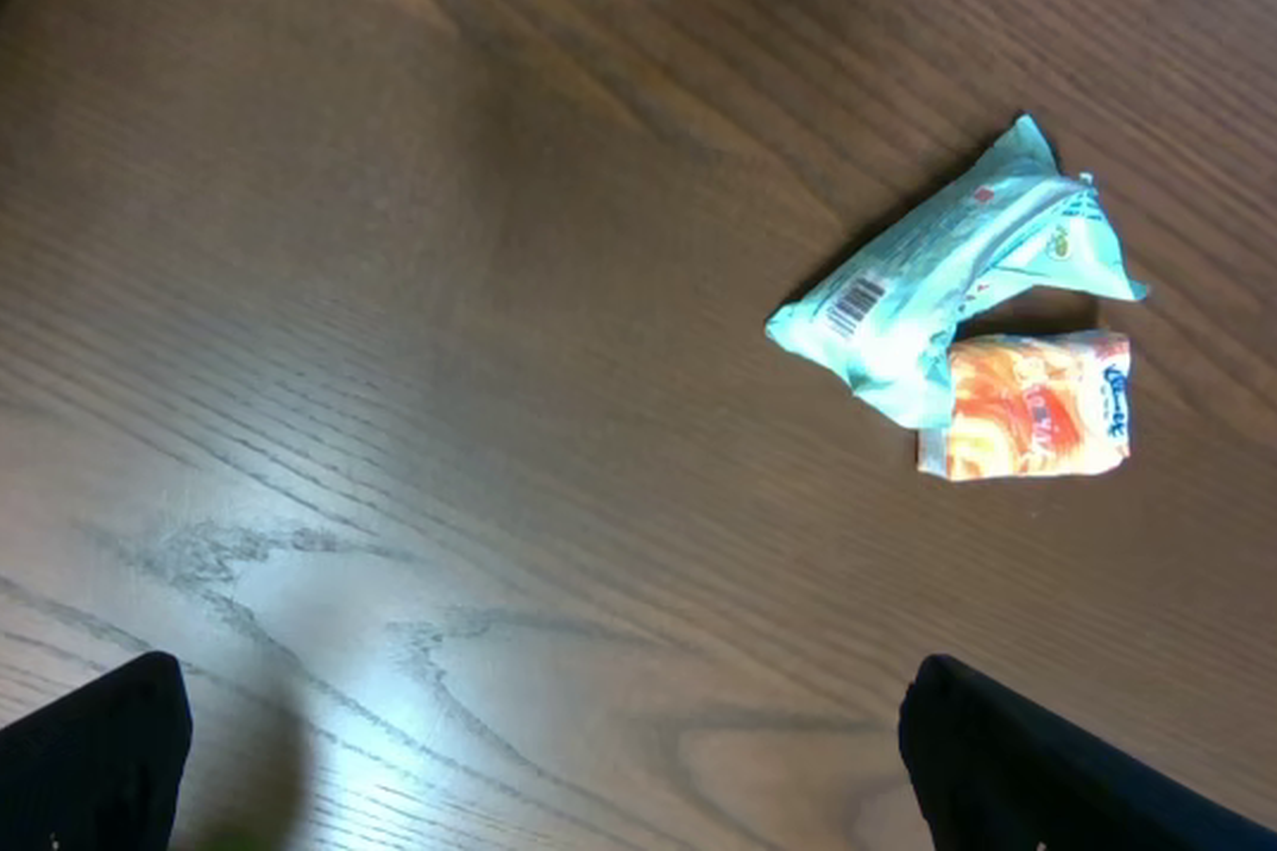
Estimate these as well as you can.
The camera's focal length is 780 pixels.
the orange packet at 1042,386 real width: 0.07 metres.
lens-to-orange packet at 1042,386 distance: 0.29 metres.
depth to the green packet at 1009,234: 0.26 metres.
sensor-to-striped barcode at 862,293 distance: 0.28 metres.
true distance the striped barcode at 862,293 to the green packet at 1009,234: 0.05 metres.
